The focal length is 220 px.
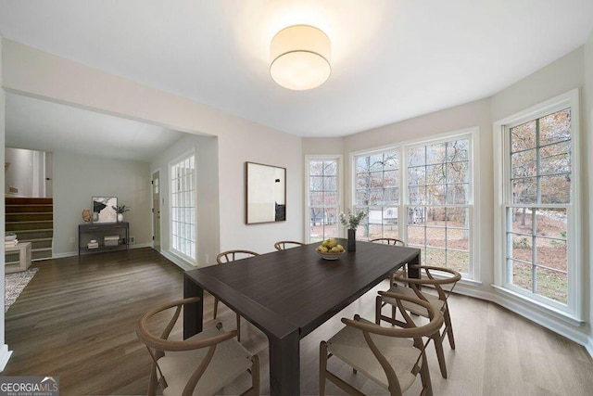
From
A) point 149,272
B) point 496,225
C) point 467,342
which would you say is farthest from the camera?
point 149,272

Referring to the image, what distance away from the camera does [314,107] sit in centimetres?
288

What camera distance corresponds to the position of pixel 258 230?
11.4 ft

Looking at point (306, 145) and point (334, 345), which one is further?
point (306, 145)

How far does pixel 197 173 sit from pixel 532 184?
4372mm

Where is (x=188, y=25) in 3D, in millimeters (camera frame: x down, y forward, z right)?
(-1222, 1547, -765)

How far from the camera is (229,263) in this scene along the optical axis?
1864 millimetres

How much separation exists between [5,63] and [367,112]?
352cm

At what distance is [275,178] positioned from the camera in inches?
146

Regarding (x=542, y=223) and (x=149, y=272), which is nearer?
(x=542, y=223)

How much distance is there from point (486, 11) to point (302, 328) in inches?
88.4

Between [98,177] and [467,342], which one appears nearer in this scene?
[467,342]

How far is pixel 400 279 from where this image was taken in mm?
1616

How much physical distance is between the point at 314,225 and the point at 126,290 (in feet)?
10.2

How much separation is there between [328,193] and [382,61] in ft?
8.43

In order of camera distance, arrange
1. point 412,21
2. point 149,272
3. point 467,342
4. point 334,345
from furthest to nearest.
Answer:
point 149,272 > point 467,342 > point 412,21 > point 334,345

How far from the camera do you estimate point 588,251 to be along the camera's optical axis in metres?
1.86

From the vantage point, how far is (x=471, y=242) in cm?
287

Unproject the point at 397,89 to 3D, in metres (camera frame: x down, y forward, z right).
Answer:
(-1.20, 2.42, 1.12)

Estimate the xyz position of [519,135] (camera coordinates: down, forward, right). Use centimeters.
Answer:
(-70, 248, 253)

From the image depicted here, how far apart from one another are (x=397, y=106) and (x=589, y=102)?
5.19 ft

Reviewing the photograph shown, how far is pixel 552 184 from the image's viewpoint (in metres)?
2.17

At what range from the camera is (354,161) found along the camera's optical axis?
13.4 ft
